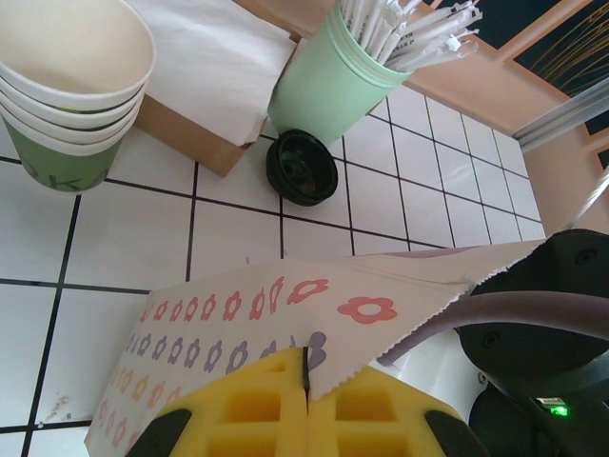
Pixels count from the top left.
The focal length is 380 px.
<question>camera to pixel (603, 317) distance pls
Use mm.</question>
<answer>It's 63 millimeters away.</answer>
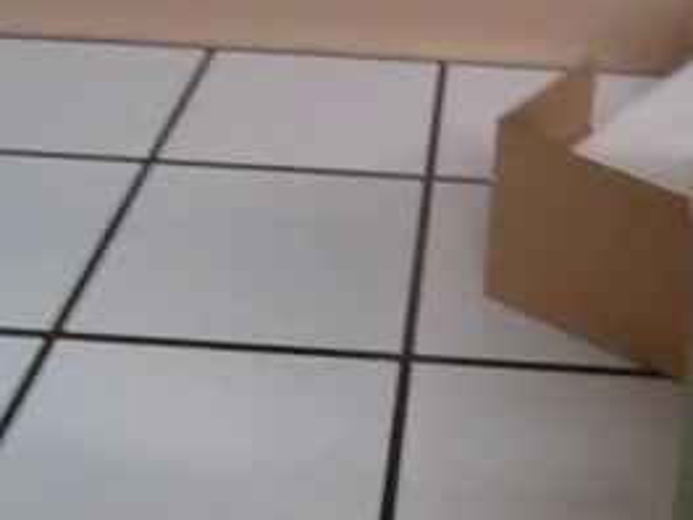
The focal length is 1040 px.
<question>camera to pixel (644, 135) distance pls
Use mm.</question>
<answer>It's 319 millimeters away.</answer>
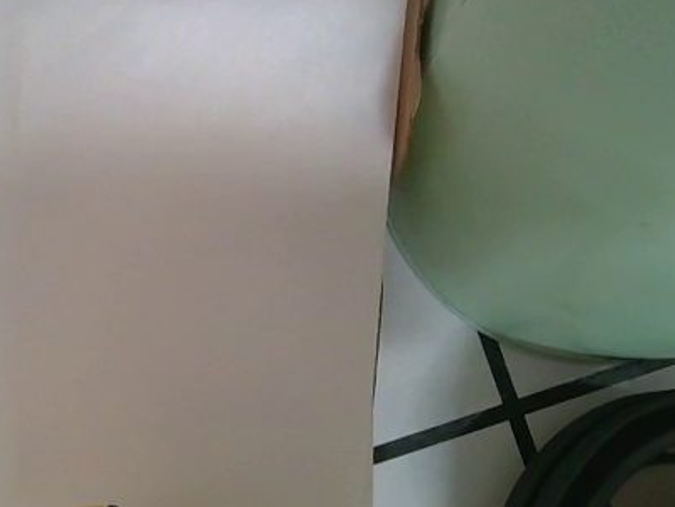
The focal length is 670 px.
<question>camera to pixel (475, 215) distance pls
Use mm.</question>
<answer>It's 113 millimeters away.</answer>
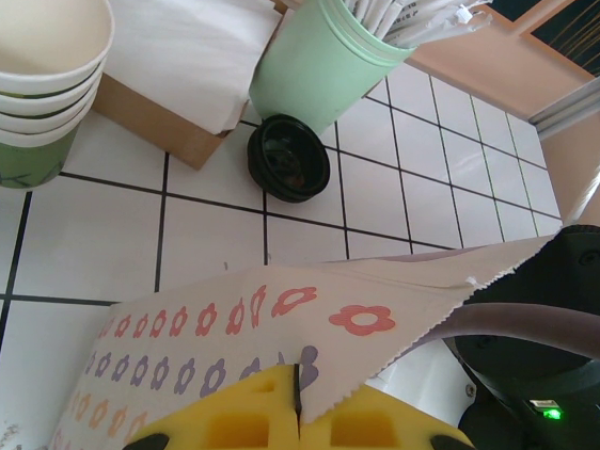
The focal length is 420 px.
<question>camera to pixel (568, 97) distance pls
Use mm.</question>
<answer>It's 810 millimeters away.</answer>
